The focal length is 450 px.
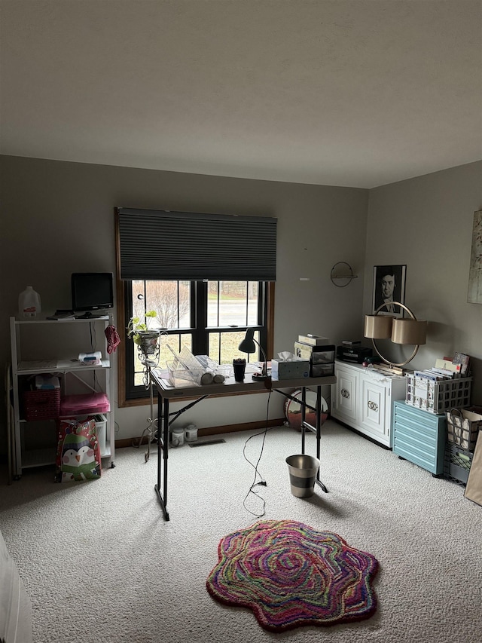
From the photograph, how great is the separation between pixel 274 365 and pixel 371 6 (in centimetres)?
234

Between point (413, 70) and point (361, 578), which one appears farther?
point (361, 578)

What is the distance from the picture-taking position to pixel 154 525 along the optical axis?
3.13 meters

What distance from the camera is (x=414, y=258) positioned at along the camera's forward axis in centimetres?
468

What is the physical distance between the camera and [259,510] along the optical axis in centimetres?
331

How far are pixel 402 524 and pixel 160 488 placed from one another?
1.84 meters

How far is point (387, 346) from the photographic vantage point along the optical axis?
16.6ft

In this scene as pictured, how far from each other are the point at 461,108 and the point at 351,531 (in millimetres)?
2763

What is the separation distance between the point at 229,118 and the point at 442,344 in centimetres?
292

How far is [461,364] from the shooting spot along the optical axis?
400 cm

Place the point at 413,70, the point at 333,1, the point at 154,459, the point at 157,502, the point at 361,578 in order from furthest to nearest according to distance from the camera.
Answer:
the point at 154,459 → the point at 157,502 → the point at 361,578 → the point at 413,70 → the point at 333,1

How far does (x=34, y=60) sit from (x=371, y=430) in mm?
4176

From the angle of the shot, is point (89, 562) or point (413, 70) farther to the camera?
point (89, 562)

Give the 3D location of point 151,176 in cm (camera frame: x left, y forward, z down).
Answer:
(85, 432, -139)

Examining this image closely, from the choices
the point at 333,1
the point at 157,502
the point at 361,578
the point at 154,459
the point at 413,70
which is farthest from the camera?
the point at 154,459

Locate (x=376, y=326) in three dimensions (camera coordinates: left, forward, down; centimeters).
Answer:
(-137, 459, 5)

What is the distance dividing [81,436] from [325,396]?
286 centimetres

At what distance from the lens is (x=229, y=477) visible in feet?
12.7

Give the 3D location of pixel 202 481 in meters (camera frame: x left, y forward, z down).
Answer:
(0.32, 3.79, 1.34)

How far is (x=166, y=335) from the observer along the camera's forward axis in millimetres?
4629

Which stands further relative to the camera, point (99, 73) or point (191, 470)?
point (191, 470)

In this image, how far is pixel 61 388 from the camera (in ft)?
13.7

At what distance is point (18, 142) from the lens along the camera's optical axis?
345 cm
